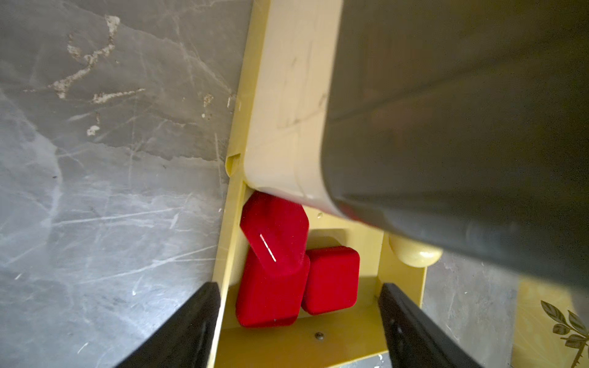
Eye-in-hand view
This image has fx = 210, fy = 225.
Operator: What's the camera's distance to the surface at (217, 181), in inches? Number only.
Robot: 6.7
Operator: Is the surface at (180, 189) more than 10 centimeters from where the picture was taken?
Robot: yes
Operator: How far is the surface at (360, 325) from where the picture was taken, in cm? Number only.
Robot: 21.0
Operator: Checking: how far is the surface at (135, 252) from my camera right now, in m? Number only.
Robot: 0.148
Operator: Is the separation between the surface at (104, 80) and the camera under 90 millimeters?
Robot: no
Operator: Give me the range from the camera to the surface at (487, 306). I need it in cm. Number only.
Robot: 40.0
